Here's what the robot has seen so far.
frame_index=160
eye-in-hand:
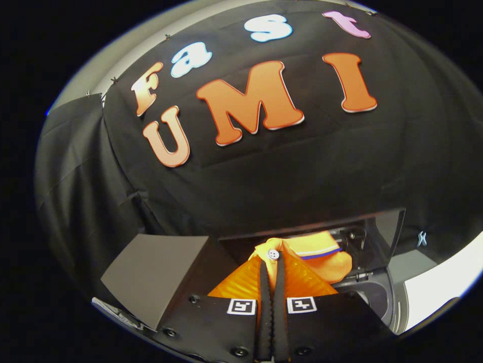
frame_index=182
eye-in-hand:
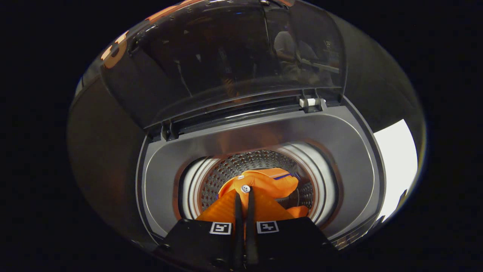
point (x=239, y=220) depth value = 3.1 inches.
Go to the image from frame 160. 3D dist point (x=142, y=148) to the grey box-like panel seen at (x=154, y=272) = 33.7 inches.
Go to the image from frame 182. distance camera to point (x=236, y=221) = 3.1 inches.
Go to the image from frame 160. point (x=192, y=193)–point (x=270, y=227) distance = 19.5 inches.
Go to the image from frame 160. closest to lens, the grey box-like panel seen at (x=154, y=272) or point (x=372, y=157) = The grey box-like panel seen at (x=154, y=272).
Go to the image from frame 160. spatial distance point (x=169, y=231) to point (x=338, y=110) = 50.3 inches.
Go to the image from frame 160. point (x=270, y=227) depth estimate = 34.1 inches.
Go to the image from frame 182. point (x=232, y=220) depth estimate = 3.1 inches.
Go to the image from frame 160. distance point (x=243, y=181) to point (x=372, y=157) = 24.8 inches.
